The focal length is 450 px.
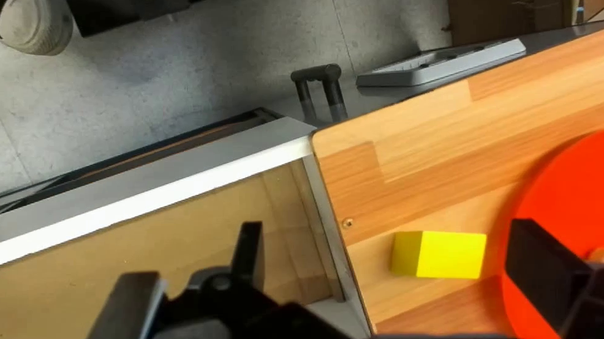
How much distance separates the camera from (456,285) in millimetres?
310

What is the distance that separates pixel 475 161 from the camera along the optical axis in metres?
0.296

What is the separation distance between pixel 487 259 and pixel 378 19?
24.43 inches

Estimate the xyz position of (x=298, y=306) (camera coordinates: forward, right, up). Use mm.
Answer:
(95, -1, -30)

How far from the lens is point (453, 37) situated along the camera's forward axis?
843 mm

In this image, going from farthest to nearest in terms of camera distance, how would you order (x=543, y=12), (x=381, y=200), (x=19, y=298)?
(x=543, y=12) > (x=19, y=298) > (x=381, y=200)

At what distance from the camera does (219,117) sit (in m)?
0.815

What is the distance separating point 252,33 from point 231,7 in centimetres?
5.4

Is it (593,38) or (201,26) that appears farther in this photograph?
(201,26)

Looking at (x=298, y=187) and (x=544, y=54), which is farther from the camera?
(x=298, y=187)

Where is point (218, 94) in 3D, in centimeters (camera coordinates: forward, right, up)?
(80.8, -14.8, 13.3)

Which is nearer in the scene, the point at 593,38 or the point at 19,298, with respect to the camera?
the point at 593,38

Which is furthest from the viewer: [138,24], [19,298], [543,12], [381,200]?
[138,24]

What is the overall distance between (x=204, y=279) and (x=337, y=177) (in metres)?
0.179

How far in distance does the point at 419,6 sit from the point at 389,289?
676 millimetres

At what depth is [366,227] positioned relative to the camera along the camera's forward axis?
0.959ft

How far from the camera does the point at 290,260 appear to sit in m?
0.378

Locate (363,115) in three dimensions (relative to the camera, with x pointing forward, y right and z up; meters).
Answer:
(0.281, 0.038, 0.033)

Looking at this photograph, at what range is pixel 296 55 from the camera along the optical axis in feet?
2.682

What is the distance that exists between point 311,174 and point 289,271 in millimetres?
109

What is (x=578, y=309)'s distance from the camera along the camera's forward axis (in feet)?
0.304

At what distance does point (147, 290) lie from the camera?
10.6 cm

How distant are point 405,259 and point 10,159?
743mm
